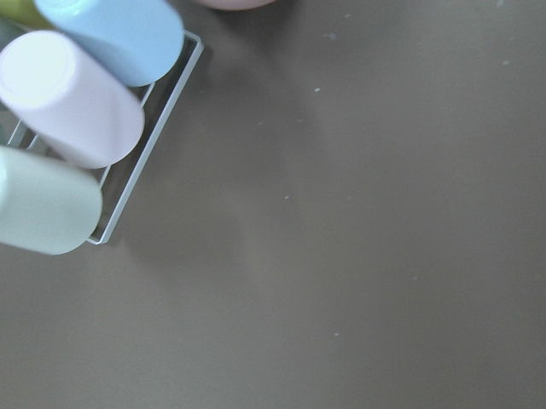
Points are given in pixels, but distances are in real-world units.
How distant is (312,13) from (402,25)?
0.09 metres

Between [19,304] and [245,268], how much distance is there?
233 mm

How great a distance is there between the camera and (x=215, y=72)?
15.65 inches

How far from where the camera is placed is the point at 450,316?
376 mm

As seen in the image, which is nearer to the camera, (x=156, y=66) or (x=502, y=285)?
(x=156, y=66)

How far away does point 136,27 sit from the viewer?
27.4 centimetres

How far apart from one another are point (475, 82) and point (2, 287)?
0.51 m

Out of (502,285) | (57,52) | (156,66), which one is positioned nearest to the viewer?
(57,52)

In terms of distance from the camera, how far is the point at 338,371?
38.1 centimetres

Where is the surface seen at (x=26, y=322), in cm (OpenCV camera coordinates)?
(-25.0, 11.7, 39.9)

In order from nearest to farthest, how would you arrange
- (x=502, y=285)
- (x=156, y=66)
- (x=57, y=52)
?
(x=57, y=52) < (x=156, y=66) < (x=502, y=285)

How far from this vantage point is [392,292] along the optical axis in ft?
1.25

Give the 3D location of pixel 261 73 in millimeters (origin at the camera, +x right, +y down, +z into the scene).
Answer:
(-12, -133, 396)

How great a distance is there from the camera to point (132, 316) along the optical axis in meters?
0.39

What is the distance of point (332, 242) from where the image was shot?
384 millimetres

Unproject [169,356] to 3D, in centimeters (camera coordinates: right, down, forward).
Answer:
(-10.2, 14.7, 38.8)

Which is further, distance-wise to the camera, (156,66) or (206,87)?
(206,87)

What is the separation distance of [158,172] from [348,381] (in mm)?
275

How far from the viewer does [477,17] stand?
1.255 ft

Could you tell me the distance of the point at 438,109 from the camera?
384 mm

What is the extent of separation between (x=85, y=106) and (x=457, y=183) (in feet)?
1.07
